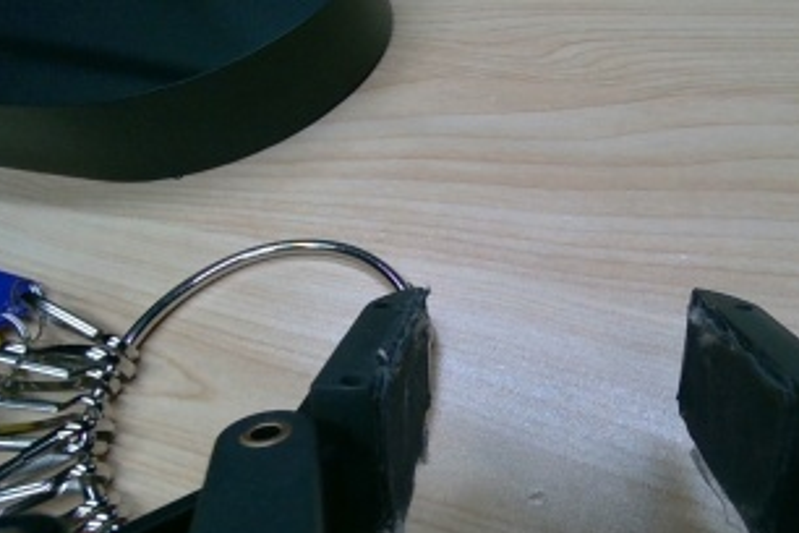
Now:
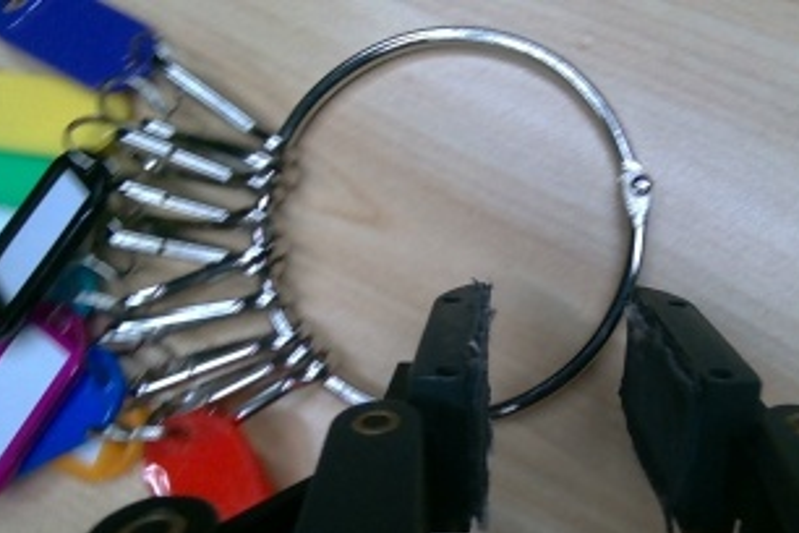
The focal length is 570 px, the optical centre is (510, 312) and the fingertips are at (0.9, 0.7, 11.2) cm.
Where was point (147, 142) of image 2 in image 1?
out of view
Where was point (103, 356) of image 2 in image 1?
out of view
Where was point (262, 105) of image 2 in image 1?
[116, 322]
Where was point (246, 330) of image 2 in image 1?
[56, 511]
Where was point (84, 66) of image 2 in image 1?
out of view
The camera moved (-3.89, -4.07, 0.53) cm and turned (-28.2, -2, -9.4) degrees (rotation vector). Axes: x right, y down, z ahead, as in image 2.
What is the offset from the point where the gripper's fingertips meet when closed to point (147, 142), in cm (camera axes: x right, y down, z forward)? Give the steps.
Match in image 1: out of view, so can't triangulate
Estimated depth ≈ 12.9 cm
Right of the camera = (x - centre x) · depth / focal length = (147 - 510) · 12.9 / 570 = -8.2 cm
Down from the camera = (y - centre y) · depth / focal length = (142 - 312) · 12.9 / 570 = -3.8 cm
From the fingertips = (right, down, depth) - fingertips = (-8.2, -3.8, 12.9) - (0.9, 0.7, 11.2) = (-9.1, -4.5, 1.7) cm
Is that point where the fingertips would close? no
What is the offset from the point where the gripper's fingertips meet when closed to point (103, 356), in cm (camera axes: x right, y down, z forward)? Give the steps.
Match in image 1: out of view, so can't triangulate
Estimated depth ≈ 12.2 cm
Right of the camera = (x - centre x) · depth / focal length = (103 - 510) · 12.2 / 570 = -8.7 cm
Down from the camera = (y - centre y) · depth / focal length = (356 - 312) · 12.2 / 570 = 0.9 cm
From the fingertips = (right, down, depth) - fingertips = (-8.7, 0.9, 12.2) - (0.9, 0.7, 11.2) = (-9.6, 0.2, 1.0) cm
Is that point where the fingertips would close? no
